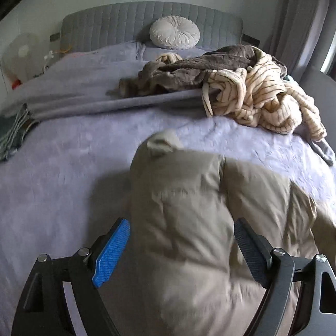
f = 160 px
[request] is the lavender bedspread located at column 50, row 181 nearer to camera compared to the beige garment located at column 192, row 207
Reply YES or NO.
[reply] NO
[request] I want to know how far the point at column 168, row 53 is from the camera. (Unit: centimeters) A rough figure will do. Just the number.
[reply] 43
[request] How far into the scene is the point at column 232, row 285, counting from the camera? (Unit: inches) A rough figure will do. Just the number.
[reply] 5
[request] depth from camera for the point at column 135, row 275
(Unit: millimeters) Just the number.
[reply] 196
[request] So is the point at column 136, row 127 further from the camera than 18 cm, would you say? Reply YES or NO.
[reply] YES
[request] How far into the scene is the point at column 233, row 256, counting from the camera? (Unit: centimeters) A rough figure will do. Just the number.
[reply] 13
